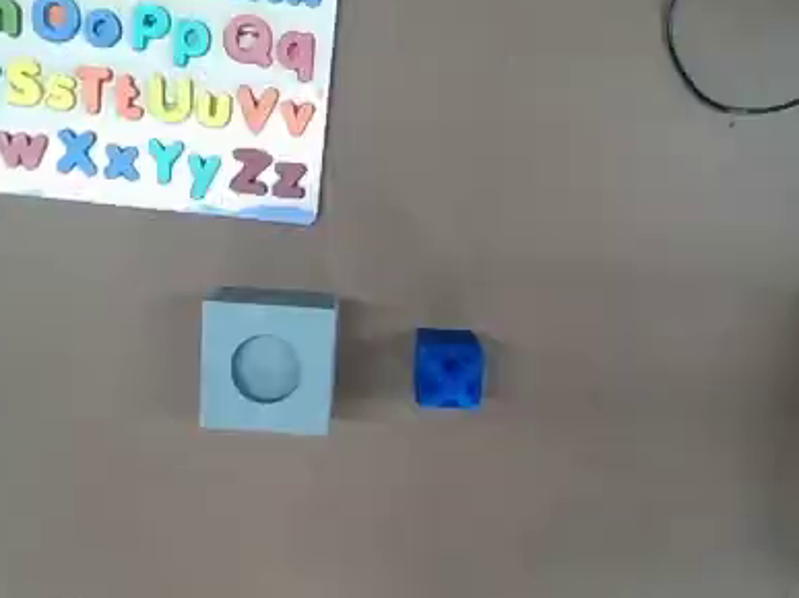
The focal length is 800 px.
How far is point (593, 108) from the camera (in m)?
0.592
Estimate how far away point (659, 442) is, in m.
0.648
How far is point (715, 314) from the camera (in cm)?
62.6
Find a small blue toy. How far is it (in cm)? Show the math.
Pixel: (451, 357)
Opposite edges: (416, 369), (484, 369)
Size in pixels = 484 - 416 = 68 px
Real size ~ 4.7 cm
Depth = focal length * real size / size in pixels = 800 * 4.7 / 68 = 55.3 cm
